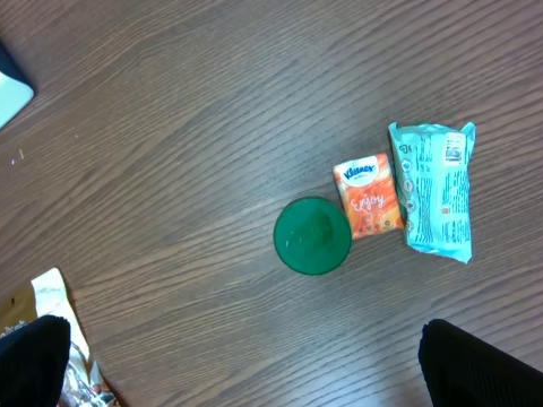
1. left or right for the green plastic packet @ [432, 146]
Should be right.
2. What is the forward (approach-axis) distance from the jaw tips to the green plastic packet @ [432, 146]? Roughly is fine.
Roughly 26 centimetres ahead of the tips.
